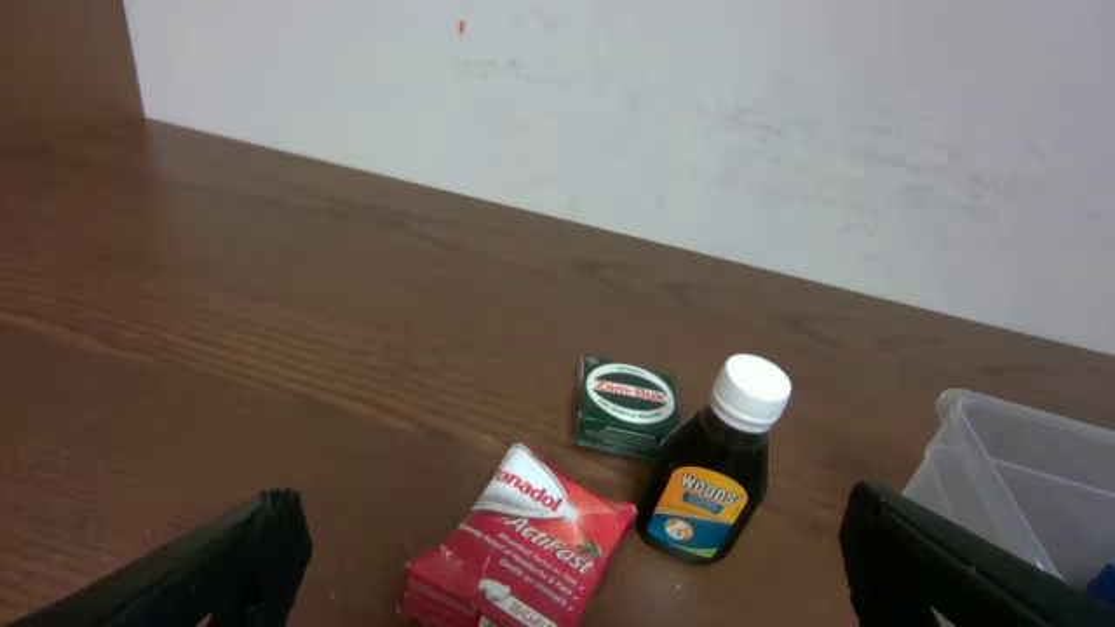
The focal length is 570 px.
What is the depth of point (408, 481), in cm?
29.6
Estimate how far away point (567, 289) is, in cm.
49.5
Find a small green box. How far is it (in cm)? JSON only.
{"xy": [624, 411], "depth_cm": 33.5}
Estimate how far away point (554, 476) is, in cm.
26.9
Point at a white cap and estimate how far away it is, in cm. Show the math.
Pixel: (750, 399)
Edges: (733, 427), (766, 360)
Apparent span = sqrt((766 - 733)^2 + (427 - 360)^2) = 75 px
True span ≈ 3.3 cm
Depth = focal length * true span / apparent span = 570 * 3.3 / 75 = 25.1 cm
